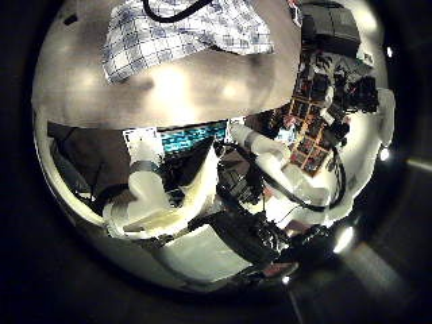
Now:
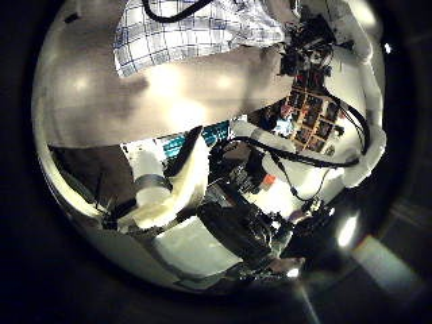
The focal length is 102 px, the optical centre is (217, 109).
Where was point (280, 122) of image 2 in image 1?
[282, 131]
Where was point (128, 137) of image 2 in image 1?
[132, 123]
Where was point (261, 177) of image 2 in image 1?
[261, 188]
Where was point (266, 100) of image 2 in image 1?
[264, 105]
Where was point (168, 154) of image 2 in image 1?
[166, 148]
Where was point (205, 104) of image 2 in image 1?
[203, 102]
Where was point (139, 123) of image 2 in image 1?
[143, 111]
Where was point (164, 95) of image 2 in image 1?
[167, 89]
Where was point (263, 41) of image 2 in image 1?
[258, 47]
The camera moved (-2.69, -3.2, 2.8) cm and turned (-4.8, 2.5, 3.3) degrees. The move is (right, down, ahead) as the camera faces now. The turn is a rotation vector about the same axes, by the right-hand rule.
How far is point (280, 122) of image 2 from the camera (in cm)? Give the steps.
Same point in image 1: (282, 131)
Lens distortion: too large to triangulate
Estimated depth ≈ 143.8 cm
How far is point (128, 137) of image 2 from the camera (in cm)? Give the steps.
Same point in image 1: (132, 123)
Lens distortion: too large to triangulate
Estimated depth ≈ 18.1 cm
